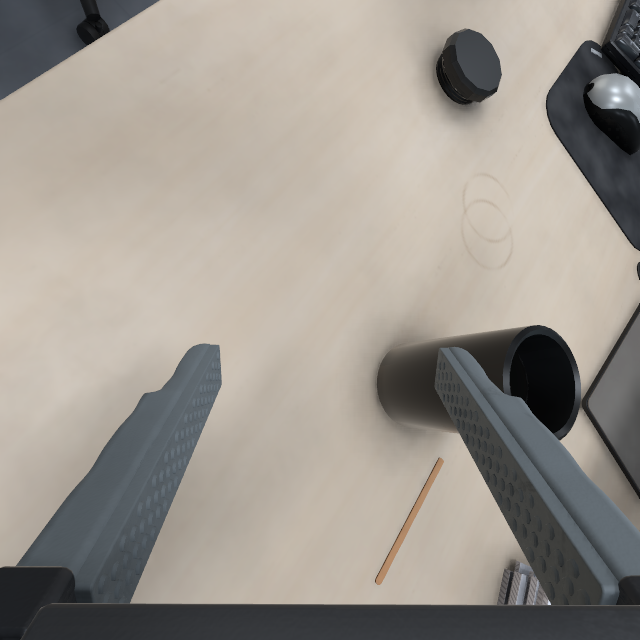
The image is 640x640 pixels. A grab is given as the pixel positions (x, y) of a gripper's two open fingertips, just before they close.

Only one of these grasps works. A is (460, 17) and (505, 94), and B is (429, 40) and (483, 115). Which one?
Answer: B

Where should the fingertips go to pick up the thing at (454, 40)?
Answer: [[435, 35], [485, 113]]

